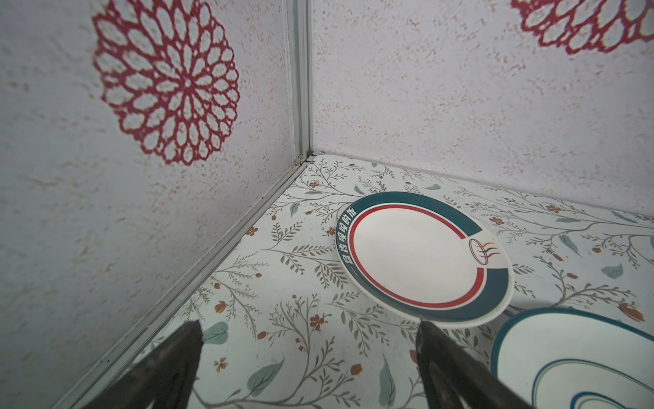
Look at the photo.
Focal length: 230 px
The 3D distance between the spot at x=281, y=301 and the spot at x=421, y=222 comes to 0.20 m.
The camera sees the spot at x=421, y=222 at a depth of 0.30 m.
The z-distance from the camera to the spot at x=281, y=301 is 0.23 m.
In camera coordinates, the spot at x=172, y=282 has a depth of 0.30 m.
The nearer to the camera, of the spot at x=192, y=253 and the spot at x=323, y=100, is the spot at x=192, y=253.
